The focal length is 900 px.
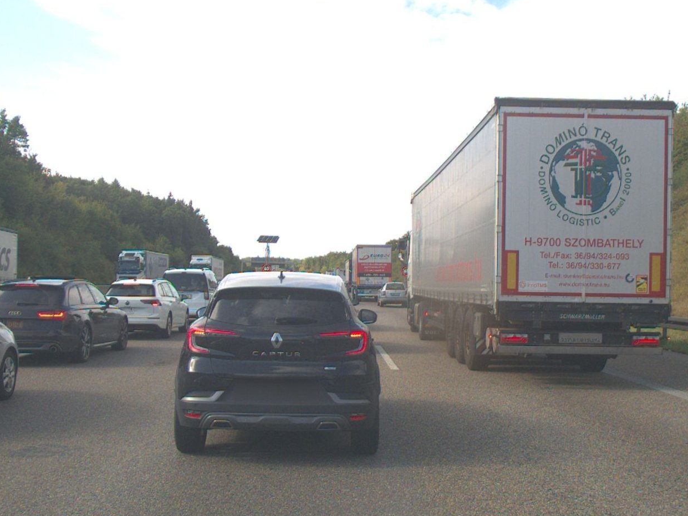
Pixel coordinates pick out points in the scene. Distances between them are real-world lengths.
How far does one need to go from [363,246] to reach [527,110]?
51.9 metres

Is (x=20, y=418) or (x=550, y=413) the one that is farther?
(x=550, y=413)

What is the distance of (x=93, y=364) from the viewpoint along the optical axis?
15.8 metres

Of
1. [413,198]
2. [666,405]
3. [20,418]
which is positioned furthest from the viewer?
[413,198]

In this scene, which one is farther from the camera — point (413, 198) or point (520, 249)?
point (413, 198)

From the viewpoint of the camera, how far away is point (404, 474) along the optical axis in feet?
23.3

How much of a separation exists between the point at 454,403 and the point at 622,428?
2399mm

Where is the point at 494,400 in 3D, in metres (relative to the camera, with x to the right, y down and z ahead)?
(1.99, 1.79, 11.73)

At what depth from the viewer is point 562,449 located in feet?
27.1

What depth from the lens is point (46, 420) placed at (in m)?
9.44

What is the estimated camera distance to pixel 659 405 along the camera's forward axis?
444 inches

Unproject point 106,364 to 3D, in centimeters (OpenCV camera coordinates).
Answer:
(-418, 179, 1578)

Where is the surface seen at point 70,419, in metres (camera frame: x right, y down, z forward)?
(-2.94, 1.65, 9.61)

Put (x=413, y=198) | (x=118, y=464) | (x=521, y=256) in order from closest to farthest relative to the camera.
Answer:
(x=118, y=464) → (x=521, y=256) → (x=413, y=198)

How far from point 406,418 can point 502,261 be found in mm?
3541

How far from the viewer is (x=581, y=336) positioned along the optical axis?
12.9 metres

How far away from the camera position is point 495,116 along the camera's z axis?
1291cm

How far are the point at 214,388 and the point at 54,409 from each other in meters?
4.02

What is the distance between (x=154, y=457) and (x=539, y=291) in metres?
6.86

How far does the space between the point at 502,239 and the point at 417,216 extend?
12728mm

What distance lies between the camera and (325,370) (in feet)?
23.9

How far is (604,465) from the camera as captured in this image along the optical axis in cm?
753
